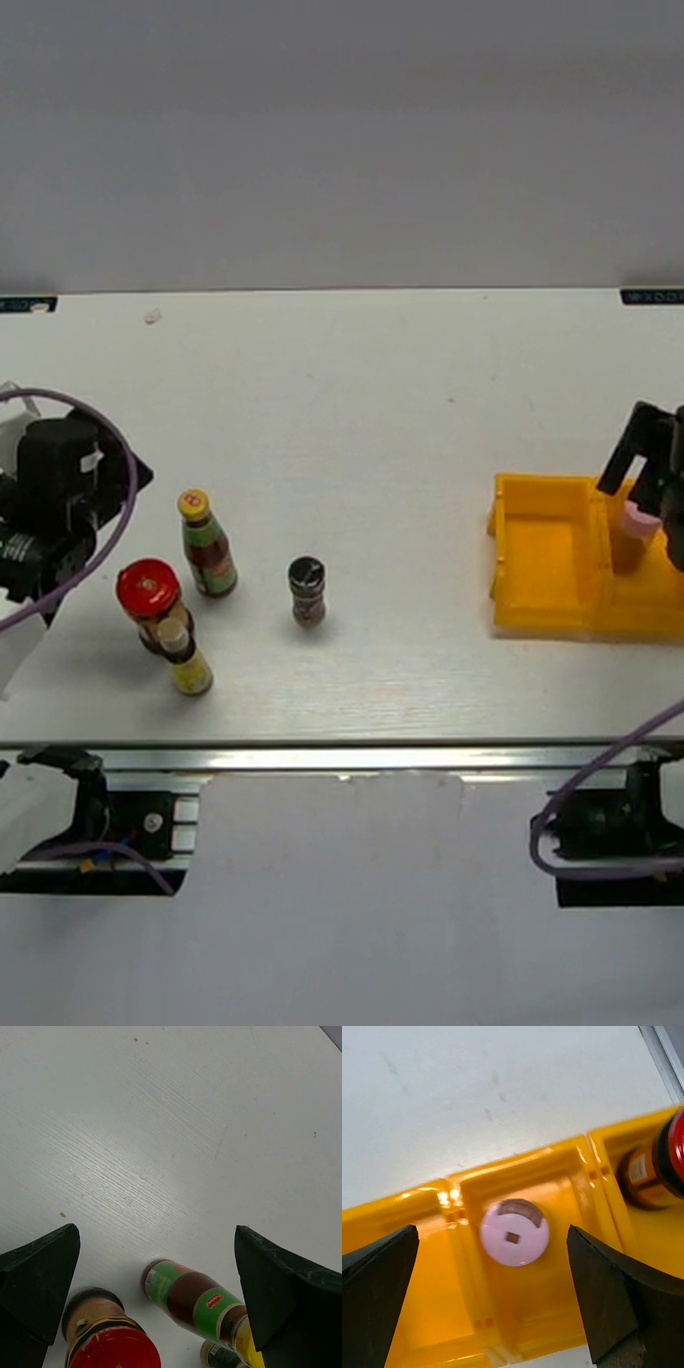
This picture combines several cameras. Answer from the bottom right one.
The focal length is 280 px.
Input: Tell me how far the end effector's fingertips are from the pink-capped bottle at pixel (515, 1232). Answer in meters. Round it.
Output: about 0.04 m
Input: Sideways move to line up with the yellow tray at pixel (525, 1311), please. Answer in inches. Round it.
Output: 1 in right
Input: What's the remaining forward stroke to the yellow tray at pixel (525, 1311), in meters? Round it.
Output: about 0.01 m
